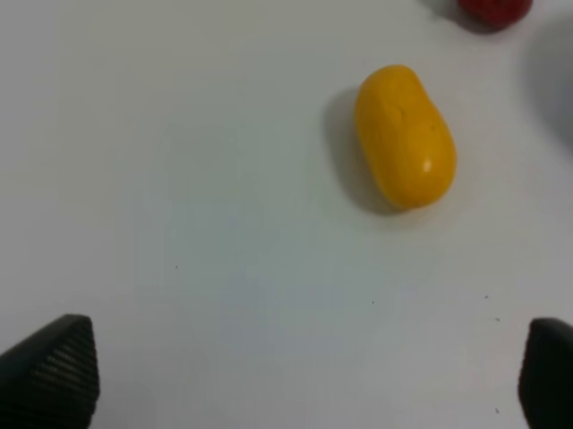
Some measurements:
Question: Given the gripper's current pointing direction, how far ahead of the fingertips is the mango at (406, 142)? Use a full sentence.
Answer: Depth-wise, along the approach, the mango at (406, 142) lies in front of the fingers by 24.6 centimetres.

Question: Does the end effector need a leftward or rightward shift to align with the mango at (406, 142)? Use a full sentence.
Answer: Horizontally, the mango at (406, 142) is offset from the gripper to the right.

